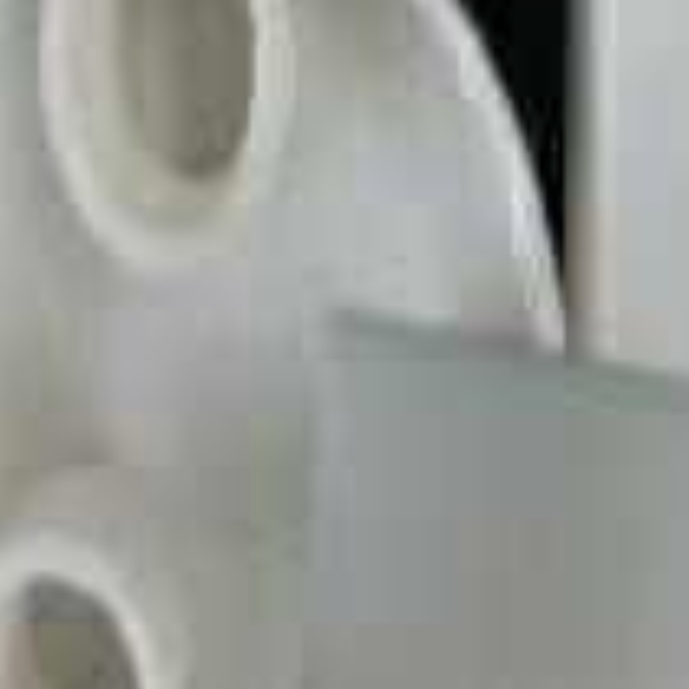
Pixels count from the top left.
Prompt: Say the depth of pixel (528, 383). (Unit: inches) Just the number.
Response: 3

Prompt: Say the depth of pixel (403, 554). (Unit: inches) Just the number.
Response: 3

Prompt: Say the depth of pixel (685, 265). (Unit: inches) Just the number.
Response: 6

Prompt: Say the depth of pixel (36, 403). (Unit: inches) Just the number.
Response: 7

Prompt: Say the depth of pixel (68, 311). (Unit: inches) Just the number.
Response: 7

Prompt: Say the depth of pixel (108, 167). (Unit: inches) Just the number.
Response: 6

